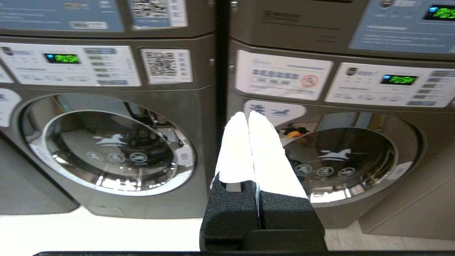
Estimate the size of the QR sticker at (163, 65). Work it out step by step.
Real span ≈ 10.2 cm
Opposite edges: (145, 66), (190, 64)
Span in pixels = √((190 − 145)² + (66 − 64)²) = 45 px
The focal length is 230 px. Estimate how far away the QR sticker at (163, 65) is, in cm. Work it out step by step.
Distance = focal length × real span / span in pixels = 230 × 10.2 / 45 = 52.1 cm
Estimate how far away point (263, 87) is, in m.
0.530
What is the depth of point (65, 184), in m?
0.936
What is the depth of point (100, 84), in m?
0.541
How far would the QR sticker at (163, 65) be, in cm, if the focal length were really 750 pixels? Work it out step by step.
Distance = focal length × real span / span in pixels = 750 × 10.2 / 45 = 170.0 cm
